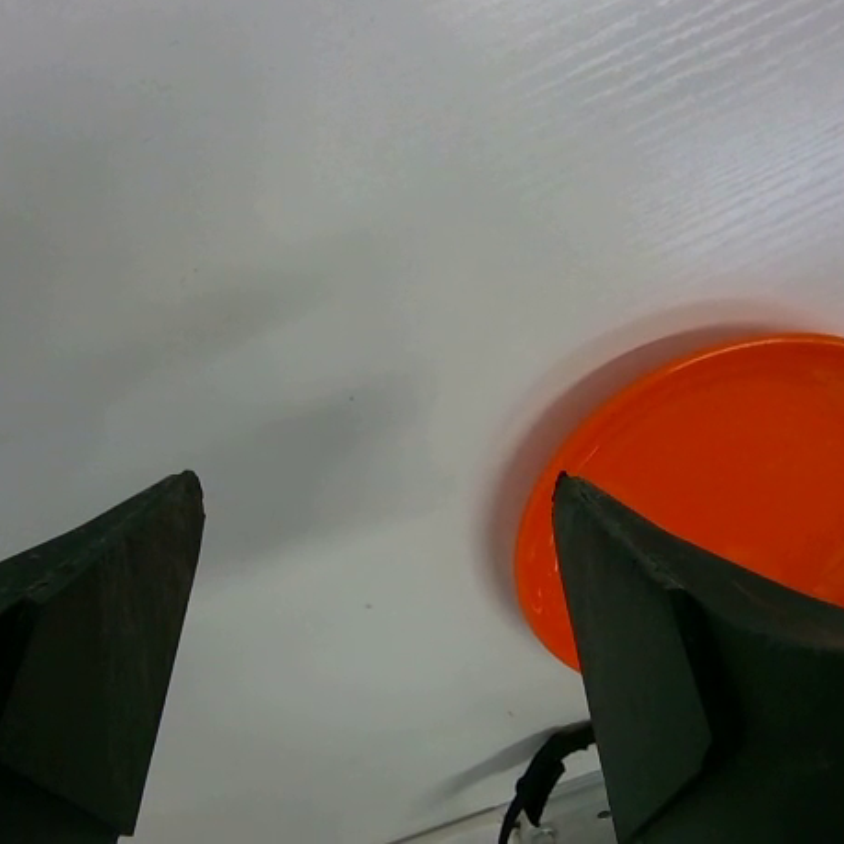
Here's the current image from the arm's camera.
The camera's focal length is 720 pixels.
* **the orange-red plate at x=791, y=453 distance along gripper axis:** 0.06 m.
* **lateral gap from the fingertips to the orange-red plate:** Right: 0.14 m.
